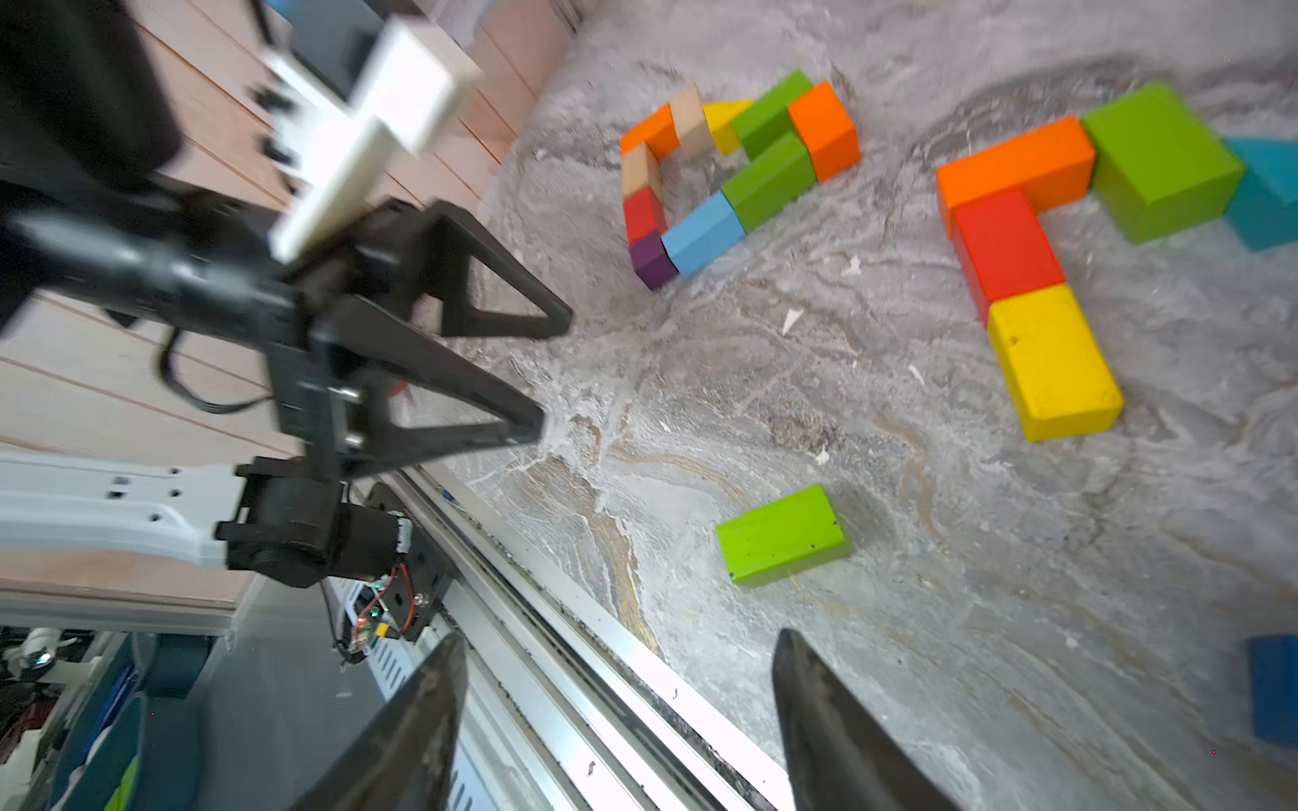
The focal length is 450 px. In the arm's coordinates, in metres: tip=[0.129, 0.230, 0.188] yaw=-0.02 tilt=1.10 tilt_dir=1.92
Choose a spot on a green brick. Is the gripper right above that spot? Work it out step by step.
Green brick: pixel (768, 184)
Where the gripper would land: (836, 671)
Error right in the picture ≈ 0.022 m (measured in the arm's xy plane; from this camera angle, the point appears left of the landing spot)
Error up in the picture ≈ 0.293 m
Picture right, in the arm's axes = (cos(yaw), sin(yaw)) = (cos(-0.02), sin(-0.02)) = (1.000, -0.020)
Picture up, in the arm's axes = (-sin(yaw), cos(yaw)) = (0.020, 1.000)
Move = error right · picture right + error up · picture up = 0.022 · (1.000, -0.020) + 0.293 · (0.020, 1.000) = (0.028, 0.293) m
Target = tip + move = (0.129, 0.230) + (0.028, 0.293) = (0.157, 0.523) m
Length of the move = √(0.028² + 0.293²) = 0.294 m
Lined up (within 0.02 m)? 0.294 ≥ 0.02, so no
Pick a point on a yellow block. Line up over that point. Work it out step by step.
Yellow block: pixel (1061, 384)
Where the gripper would land: (836, 671)
Error right in the picture ≈ 0.119 m
Error up in the picture ≈ 0.099 m
Picture right, in the arm's axes = (cos(yaw), sin(yaw)) = (cos(-0.02), sin(-0.02)) = (1.000, -0.020)
Picture up, in the arm's axes = (-sin(yaw), cos(yaw)) = (0.020, 1.000)
Move = error right · picture right + error up · picture up = 0.119 · (1.000, -0.020) + 0.099 · (0.020, 1.000) = (0.121, 0.097) m
Target = tip + move = (0.129, 0.230) + (0.121, 0.097) = (0.250, 0.327) m
Length of the move = √(0.121² + 0.097²) = 0.155 m
Lined up before the move (within 0.02 m)? 0.155 ≥ 0.02, so no
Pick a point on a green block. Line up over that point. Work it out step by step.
Green block: pixel (1160, 195)
Where the gripper would land: (836, 671)
Error right in the picture ≈ 0.178 m
Error up in the picture ≈ 0.170 m
Picture right, in the arm's axes = (cos(yaw), sin(yaw)) = (cos(-0.02), sin(-0.02)) = (1.000, -0.020)
Picture up, in the arm's axes = (-sin(yaw), cos(yaw)) = (0.020, 1.000)
Move = error right · picture right + error up · picture up = 0.178 · (1.000, -0.020) + 0.170 · (0.020, 1.000) = (0.181, 0.166) m
Target = tip + move = (0.129, 0.230) + (0.181, 0.166) = (0.310, 0.396) m
Length of the move = √(0.181² + 0.166²) = 0.246 m
Lined up before the move (within 0.02 m)? 0.246 ≥ 0.02, so no
